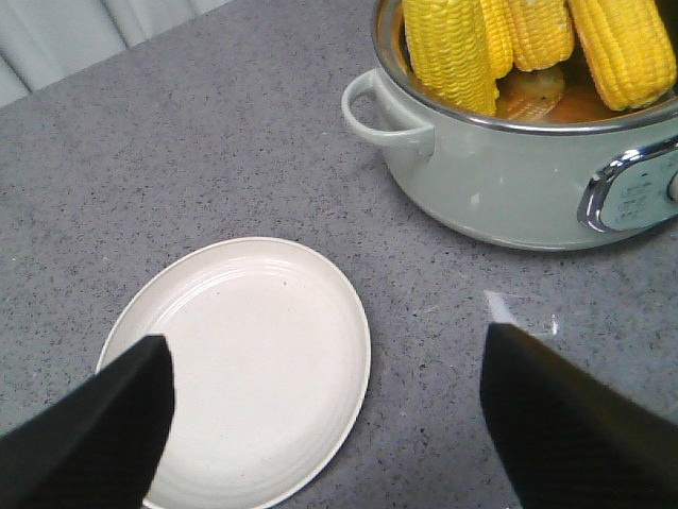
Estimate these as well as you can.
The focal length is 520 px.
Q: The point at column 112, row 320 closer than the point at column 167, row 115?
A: yes
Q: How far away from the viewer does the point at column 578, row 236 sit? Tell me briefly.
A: 34.3 cm, roughly.
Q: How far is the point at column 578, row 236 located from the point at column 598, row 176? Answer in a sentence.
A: I'd say 5.5 cm.
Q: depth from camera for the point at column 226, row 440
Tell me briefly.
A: Estimated at 35.3 cm.
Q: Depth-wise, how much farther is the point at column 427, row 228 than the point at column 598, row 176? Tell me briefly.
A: 12.7 cm more distance.
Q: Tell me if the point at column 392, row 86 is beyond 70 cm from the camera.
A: no
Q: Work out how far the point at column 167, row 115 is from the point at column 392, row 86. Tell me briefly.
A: Estimated: 32.5 cm.
